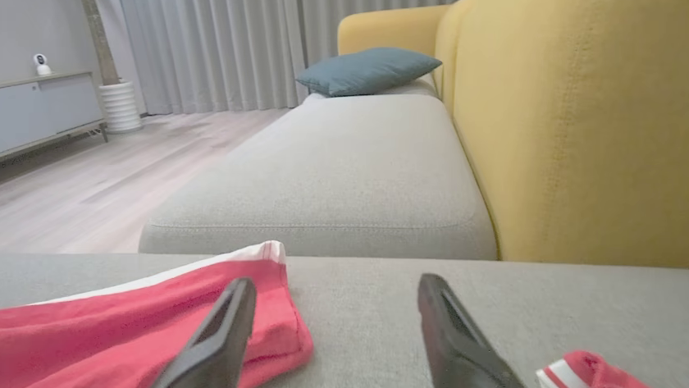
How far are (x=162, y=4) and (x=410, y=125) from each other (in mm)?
3538

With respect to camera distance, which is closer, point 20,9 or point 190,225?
point 190,225

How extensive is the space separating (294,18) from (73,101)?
183.4 centimetres

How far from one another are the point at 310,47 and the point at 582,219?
139.00 inches

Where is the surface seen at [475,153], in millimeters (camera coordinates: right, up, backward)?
(259, 78, -833)

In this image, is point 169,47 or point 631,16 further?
point 169,47

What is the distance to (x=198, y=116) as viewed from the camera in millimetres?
3771

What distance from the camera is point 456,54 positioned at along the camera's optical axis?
1.507 meters

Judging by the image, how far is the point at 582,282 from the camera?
339 mm

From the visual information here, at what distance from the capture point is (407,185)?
25.11 inches

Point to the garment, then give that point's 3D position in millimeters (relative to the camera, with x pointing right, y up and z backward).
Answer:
[10, 372], at (-197, -103, -213)

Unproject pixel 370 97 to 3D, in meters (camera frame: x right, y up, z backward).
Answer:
(0.088, 0.332, -1.479)

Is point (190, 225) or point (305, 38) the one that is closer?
point (190, 225)

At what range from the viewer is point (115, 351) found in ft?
0.752

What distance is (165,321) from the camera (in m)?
0.270

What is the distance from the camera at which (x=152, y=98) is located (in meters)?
4.033

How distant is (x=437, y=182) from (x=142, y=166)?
81.52 inches

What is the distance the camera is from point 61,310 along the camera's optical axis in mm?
265
